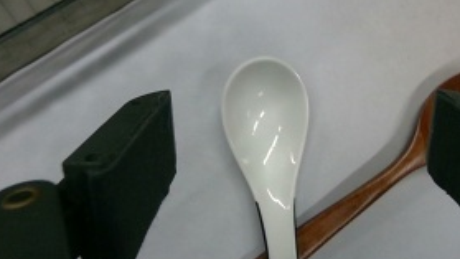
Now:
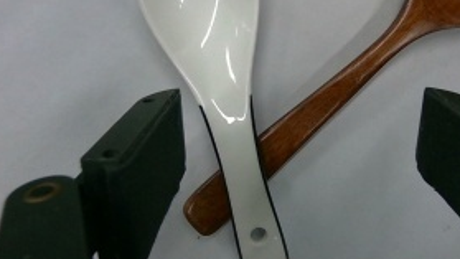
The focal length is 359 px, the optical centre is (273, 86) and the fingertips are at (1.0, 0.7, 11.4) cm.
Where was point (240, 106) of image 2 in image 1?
[286, 201]
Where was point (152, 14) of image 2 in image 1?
[232, 135]
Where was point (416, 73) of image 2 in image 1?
[416, 192]
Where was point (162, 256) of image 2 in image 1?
out of view
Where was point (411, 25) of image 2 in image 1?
[414, 157]
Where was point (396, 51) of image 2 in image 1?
[403, 175]
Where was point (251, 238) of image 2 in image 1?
out of view
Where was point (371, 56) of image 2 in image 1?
[385, 178]
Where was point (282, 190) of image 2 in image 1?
out of view
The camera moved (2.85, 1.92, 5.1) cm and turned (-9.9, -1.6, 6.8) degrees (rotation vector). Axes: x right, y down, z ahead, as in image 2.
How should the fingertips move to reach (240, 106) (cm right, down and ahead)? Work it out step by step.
In image 1: (286, 201)
Lens distortion: small
With the camera's turn undone = (286, 201) rotated by (9.9, 1.6, -6.8) degrees = (305, 133)
Disparity in x = 305 - 240 = 65 px
Pixels from centre = 305 - 273 = 32 px
Depth = (focal length * move right - pixels from centre * move ahead) / disparity = (359 * 2.85 - 32 * 5.1) / 65 = (1023.15 - 163.2) / 65 = 859.95 / 65 = 13.2 cm
Right of the camera = (x - centre x) * depth / focal length = (240 - 273) * 13.2 / 359 = -1.2 cm
Down from the camera = (y - centre y) * depth / focal length = (106 - 86) * 13.2 / 359 = 0.7 cm
Offset = (right, down, depth) - fingertips = (-1.2, 0.7, 13.2) - (1.0, 0.7, 11.4) = (-2.2, 0.0, 1.8) cm
Between the fingers? no
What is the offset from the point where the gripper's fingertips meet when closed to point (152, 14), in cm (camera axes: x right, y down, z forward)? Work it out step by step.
In image 1: (232, 135)
Lens distortion: small
With the camera's turn undone = (232, 135) rotated by (9.9, 1.6, -6.8) degrees = (245, 77)
Disparity in x = 245 - 152 = 93 px
Pixels from centre = 245 - 273 = -28 px
Depth = (focal length * move right - pixels from centre * move ahead) / disparity = (359 * 2.85 - (-28) * 5.1) / 93 = (1023.15 - (-142.8)) / 93 = 1165.95 / 93 = 12.5 cm
Right of the camera = (x - centre x) * depth / focal length = (152 - 273) * 12.5 / 359 = -4.2 cm
Down from the camera = (y - centre y) * depth / focal length = (14 - 86) * 12.5 / 359 = -2.5 cm
Offset = (right, down, depth) - fingertips = (-4.2, -2.5, 12.5) - (1.0, 0.7, 11.4) = (-5.2, -3.2, 1.1) cm
Between the fingers? no
